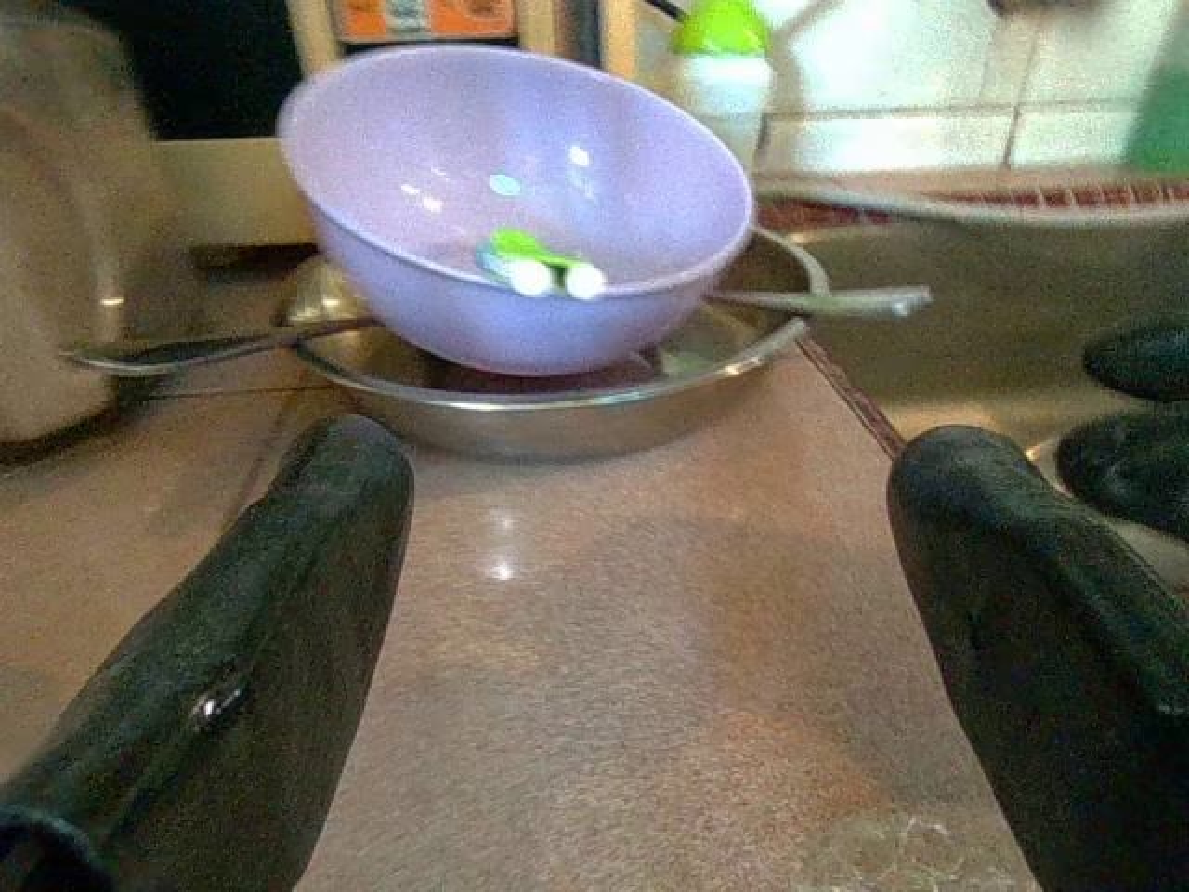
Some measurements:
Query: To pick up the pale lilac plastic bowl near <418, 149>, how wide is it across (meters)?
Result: That'd be about 0.121m.
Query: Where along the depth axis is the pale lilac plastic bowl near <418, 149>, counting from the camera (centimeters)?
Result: 25.3cm or so.
